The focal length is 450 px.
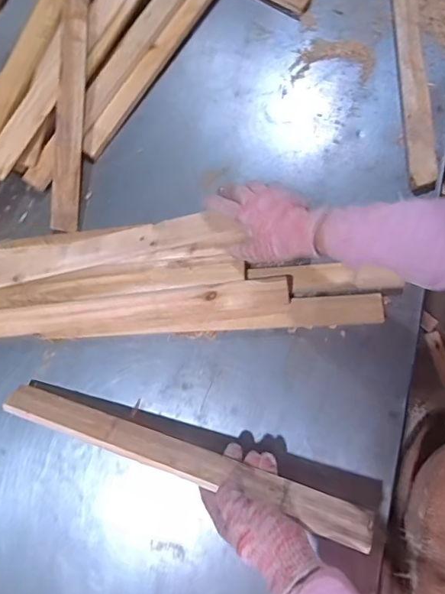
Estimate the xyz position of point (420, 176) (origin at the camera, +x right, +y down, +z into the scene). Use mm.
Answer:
(280, -171, 618)

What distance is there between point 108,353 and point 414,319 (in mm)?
424

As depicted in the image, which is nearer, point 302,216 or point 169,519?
point 302,216

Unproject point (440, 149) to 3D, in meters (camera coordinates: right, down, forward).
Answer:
(0.317, -0.215, 0.633)

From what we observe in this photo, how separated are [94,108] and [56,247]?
225mm

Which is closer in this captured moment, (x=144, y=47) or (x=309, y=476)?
(x=309, y=476)

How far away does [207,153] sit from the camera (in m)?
0.672

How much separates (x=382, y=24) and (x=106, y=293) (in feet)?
1.978

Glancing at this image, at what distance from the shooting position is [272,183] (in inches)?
25.54

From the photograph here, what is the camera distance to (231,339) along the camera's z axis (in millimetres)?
631

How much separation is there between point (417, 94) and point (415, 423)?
49.5 centimetres

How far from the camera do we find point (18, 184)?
0.689m

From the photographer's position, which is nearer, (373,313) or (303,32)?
(373,313)

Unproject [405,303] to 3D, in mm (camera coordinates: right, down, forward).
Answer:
(245, 7, 604)

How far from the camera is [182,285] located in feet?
2.056

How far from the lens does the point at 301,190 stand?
646 millimetres

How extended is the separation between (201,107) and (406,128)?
1.030 ft

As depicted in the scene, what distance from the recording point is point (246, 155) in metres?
0.666

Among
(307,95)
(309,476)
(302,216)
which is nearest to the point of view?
(302,216)

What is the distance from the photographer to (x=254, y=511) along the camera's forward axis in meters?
0.479

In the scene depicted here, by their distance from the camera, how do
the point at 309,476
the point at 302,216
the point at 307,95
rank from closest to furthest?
the point at 302,216, the point at 309,476, the point at 307,95

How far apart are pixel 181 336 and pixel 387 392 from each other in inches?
11.19

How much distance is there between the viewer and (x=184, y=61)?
70.5cm
